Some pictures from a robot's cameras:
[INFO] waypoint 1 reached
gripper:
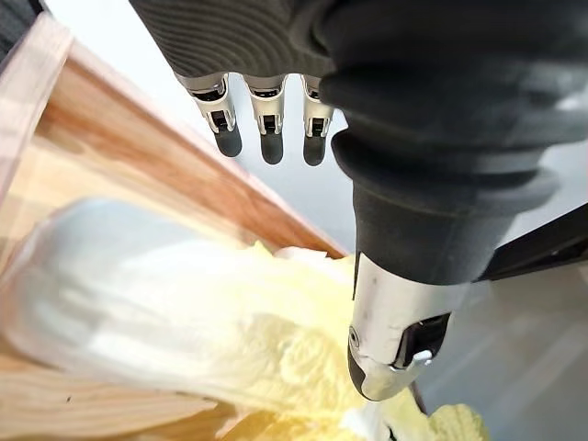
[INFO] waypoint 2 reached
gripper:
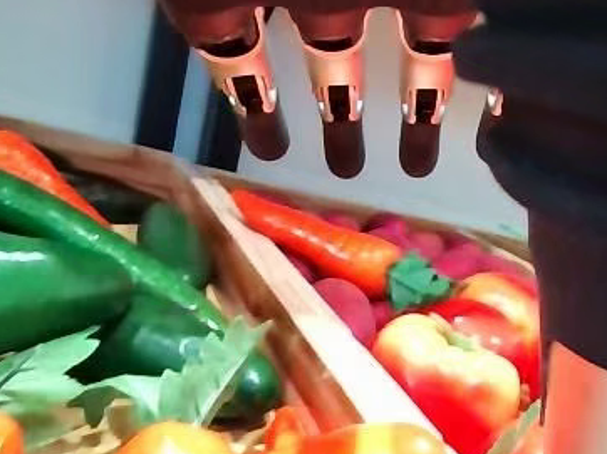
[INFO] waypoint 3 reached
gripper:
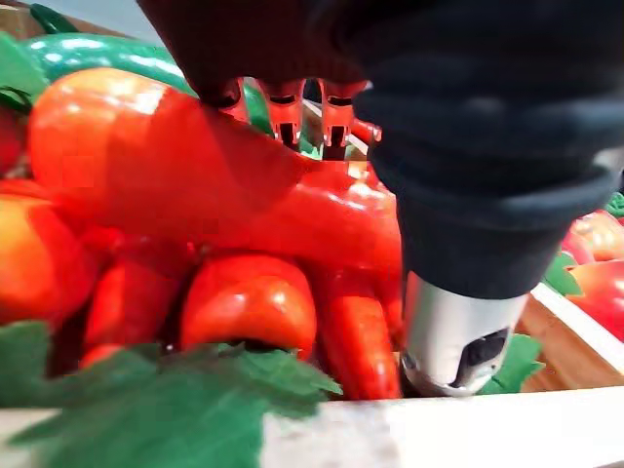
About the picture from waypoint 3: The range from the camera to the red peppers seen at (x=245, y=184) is 0.08 metres.
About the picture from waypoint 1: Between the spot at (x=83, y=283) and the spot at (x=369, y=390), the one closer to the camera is the spot at (x=369, y=390).
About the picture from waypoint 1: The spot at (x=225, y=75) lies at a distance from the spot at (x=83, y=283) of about 0.12 metres.
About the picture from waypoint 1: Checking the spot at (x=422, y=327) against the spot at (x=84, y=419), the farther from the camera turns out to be the spot at (x=84, y=419).
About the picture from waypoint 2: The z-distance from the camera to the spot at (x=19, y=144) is 0.42 metres.
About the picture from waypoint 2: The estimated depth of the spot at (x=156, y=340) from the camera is 0.24 metres.
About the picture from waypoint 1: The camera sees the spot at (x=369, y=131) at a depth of 0.06 metres.
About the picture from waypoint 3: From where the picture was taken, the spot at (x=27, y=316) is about 0.07 metres away.
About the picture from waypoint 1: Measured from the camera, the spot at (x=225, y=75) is 0.13 metres away.
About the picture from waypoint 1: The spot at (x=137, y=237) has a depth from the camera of 0.14 metres.
